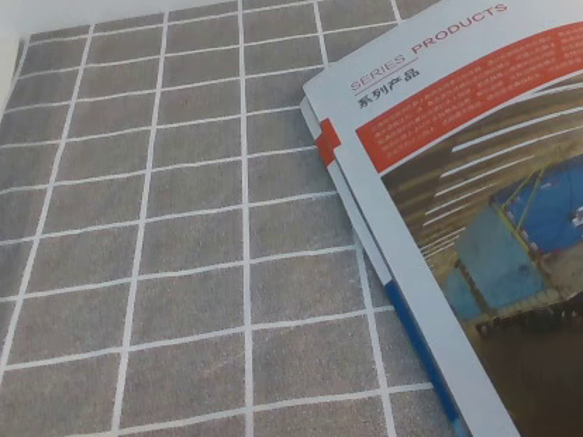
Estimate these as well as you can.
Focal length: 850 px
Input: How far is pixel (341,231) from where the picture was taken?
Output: 0.395m
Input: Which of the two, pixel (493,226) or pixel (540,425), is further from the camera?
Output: pixel (493,226)
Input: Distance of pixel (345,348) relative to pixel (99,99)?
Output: 0.265m
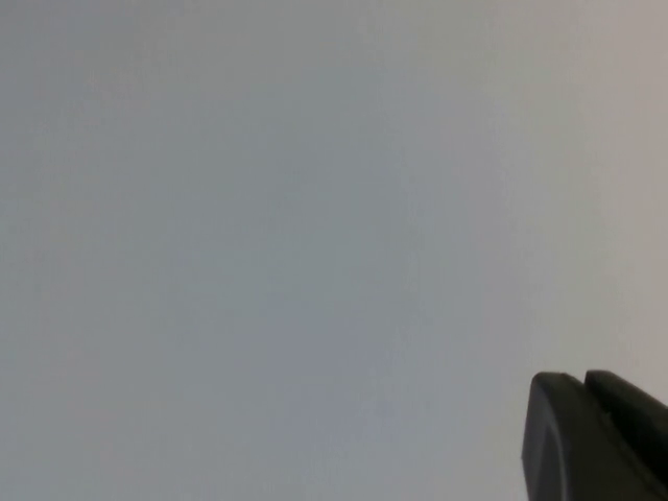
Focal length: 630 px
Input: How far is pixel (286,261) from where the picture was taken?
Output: 0.369m
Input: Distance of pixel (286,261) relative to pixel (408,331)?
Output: 0.083m
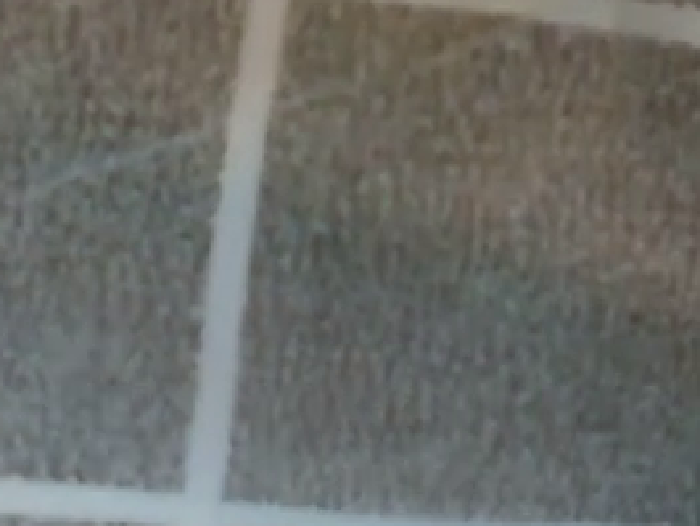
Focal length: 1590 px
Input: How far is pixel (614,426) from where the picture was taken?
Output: 0.125m
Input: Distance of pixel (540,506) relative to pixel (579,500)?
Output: 0.003m
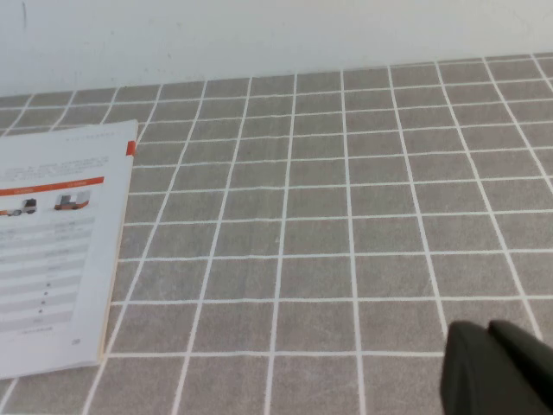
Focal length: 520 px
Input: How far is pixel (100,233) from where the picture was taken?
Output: 0.390m
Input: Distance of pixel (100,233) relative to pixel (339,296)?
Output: 0.185m
